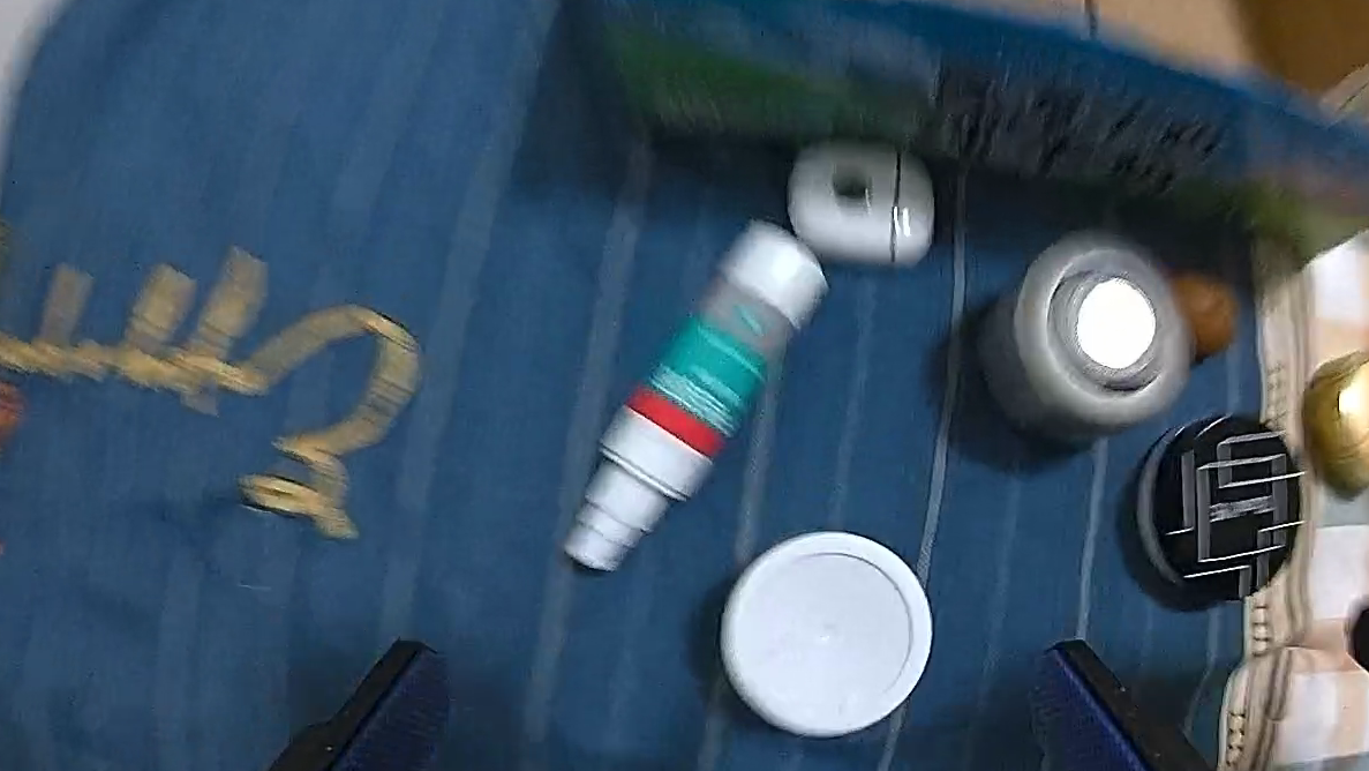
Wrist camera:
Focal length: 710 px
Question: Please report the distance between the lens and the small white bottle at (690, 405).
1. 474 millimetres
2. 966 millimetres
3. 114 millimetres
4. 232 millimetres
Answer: 4

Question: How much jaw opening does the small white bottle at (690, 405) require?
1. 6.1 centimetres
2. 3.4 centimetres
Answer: 2

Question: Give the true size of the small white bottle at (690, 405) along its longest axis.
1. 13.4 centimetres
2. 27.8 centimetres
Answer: 1

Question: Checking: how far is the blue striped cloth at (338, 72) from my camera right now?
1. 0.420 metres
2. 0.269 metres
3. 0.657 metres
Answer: 2

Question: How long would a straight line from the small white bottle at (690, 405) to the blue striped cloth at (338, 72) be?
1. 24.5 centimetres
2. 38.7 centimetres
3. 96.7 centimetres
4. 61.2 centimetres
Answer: 1

